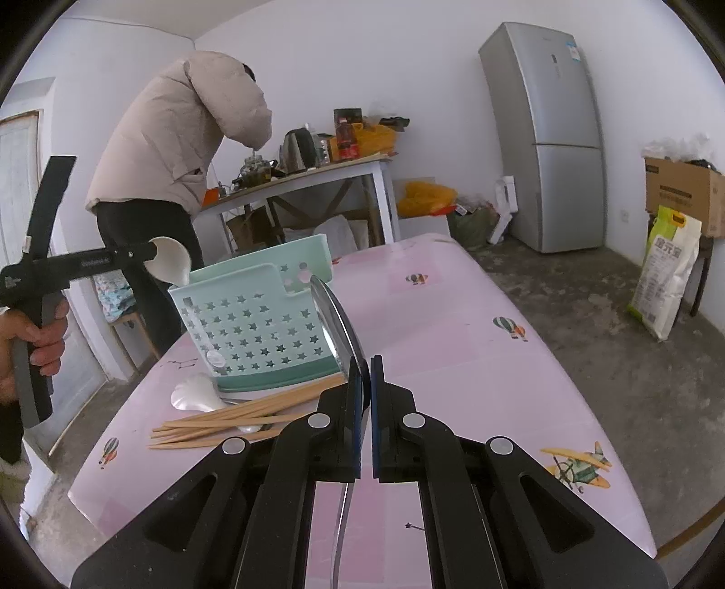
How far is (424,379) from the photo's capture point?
25.7 cm

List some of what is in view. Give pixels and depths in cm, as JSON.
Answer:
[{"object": "pink counter", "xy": [453, 345], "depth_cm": 29.2}, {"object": "mint basket", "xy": [254, 326], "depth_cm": 25.6}, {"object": "metal spoon", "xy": [338, 326], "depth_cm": 12.0}]

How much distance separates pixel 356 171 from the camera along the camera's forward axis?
863mm

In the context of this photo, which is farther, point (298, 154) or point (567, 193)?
point (567, 193)

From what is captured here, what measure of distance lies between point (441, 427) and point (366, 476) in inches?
5.48

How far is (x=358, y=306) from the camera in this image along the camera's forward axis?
1.391 feet

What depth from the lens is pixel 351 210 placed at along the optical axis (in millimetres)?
1836

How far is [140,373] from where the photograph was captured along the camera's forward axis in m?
1.179

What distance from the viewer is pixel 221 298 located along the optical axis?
0.236 metres

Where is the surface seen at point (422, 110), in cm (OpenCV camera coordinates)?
(37.7, -135.8, 166.4)

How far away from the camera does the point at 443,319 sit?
1.125ft

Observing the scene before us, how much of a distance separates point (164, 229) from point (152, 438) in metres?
0.562

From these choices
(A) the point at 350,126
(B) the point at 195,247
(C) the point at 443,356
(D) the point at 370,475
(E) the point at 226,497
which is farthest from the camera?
(A) the point at 350,126

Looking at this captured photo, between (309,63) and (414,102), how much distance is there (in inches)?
34.04

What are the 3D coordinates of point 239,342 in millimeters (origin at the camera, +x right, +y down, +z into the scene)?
(-134, 46, 261)

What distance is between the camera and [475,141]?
5.701ft

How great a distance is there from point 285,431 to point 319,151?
116.1cm

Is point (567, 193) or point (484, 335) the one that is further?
point (567, 193)
